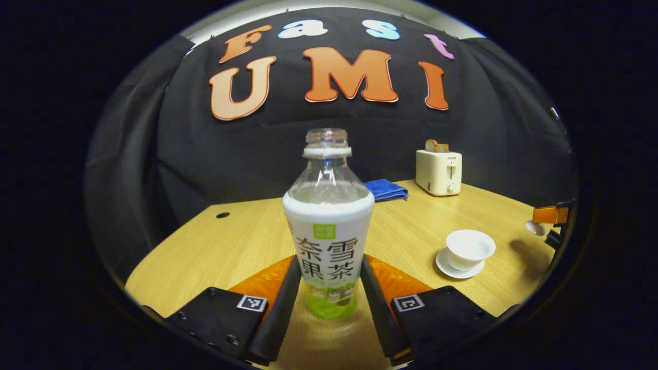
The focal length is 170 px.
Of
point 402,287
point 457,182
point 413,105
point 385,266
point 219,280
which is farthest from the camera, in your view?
point 413,105

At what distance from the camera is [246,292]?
79 millimetres

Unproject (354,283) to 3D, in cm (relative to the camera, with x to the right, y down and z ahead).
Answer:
(2.3, 9.8, 12.7)

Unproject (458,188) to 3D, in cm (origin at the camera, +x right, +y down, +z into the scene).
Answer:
(47.6, -0.1, 47.4)

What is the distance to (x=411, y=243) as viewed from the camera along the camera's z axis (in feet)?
0.922

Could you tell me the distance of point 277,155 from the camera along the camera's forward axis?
59.6cm

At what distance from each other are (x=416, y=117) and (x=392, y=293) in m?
0.769

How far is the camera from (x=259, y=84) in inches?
18.78

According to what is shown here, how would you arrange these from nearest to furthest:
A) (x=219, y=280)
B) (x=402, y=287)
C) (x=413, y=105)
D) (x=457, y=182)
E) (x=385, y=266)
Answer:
(x=402, y=287) < (x=385, y=266) < (x=219, y=280) < (x=457, y=182) < (x=413, y=105)

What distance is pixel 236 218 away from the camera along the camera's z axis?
1.529 feet

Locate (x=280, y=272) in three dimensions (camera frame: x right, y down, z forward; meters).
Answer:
(-0.040, 0.076, 0.112)

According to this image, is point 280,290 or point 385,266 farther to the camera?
point 385,266

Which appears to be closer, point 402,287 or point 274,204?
point 402,287

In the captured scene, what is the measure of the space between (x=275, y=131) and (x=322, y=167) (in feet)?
1.805

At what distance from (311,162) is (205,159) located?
67.6 cm

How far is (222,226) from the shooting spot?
0.406m

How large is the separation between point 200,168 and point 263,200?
33.5 centimetres

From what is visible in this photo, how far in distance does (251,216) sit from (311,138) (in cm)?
47.7

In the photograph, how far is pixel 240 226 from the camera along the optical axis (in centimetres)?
41.5

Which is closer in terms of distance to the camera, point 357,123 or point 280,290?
point 280,290

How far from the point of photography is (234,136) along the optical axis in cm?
53.5

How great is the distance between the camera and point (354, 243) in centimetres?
10.5

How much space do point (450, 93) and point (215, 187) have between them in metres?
1.280
